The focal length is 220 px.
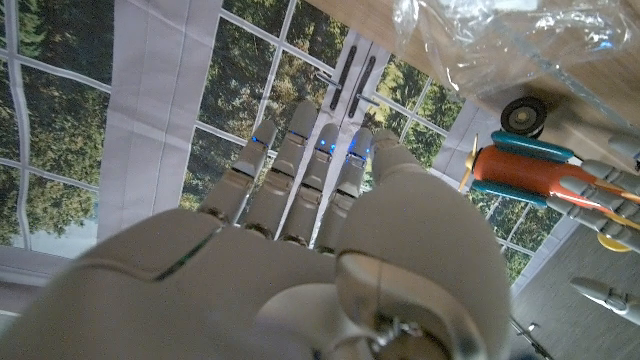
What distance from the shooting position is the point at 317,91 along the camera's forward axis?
1.568ft

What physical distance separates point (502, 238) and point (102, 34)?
111.0 cm

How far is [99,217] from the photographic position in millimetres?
503

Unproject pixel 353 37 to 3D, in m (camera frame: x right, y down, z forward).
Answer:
(0.060, -0.283, 0.453)

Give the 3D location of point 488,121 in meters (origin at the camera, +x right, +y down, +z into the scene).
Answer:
(0.426, -0.158, 0.576)

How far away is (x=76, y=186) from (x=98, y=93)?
0.641 ft

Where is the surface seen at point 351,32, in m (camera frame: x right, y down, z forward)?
(0.056, -0.290, 0.450)

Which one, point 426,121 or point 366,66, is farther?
point 426,121

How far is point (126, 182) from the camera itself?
0.484m

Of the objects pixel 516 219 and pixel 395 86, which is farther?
pixel 516 219

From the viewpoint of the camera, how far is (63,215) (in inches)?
19.29

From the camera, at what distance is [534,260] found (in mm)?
789

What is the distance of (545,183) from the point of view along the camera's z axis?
0.339 meters

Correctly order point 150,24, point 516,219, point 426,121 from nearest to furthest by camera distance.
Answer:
point 150,24
point 426,121
point 516,219

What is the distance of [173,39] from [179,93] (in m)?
0.086

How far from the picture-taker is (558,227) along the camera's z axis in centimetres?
75.2

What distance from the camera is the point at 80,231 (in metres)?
0.509

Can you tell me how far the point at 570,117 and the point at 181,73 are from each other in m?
0.698

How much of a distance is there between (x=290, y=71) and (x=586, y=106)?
476 mm

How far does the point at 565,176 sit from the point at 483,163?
0.118m

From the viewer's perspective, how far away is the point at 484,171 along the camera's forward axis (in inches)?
16.38

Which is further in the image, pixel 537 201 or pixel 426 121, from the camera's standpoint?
pixel 426 121

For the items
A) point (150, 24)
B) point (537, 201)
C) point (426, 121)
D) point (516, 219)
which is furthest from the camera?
point (516, 219)
